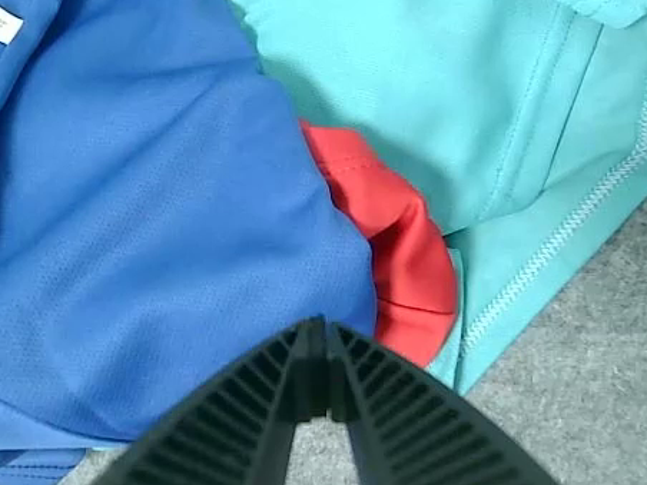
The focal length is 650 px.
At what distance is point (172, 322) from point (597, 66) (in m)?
0.162

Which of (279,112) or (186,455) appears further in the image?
(279,112)

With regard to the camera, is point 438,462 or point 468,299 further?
point 468,299

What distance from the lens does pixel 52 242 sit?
20.0cm

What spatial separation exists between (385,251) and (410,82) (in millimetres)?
59

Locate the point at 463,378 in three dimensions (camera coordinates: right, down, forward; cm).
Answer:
(5.1, 4.9, 23.6)

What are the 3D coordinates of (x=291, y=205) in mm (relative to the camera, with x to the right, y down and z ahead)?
(-10, -11, 193)

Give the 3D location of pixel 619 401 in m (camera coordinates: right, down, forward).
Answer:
(0.110, 0.059, 0.241)

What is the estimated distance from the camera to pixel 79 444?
19.9 cm

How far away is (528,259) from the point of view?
22.6 centimetres

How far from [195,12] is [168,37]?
0.012 meters

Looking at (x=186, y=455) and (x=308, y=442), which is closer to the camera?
(x=186, y=455)

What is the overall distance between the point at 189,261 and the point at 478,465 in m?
0.123

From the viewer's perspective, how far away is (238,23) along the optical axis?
0.729 ft

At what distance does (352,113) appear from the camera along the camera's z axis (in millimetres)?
219

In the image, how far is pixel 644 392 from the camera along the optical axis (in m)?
0.240

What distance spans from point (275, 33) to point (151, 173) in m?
0.066

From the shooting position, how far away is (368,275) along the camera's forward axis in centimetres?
19.1

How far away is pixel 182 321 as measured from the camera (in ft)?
0.625

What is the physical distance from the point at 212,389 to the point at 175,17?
14.9 cm

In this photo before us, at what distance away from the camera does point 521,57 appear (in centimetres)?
22.0
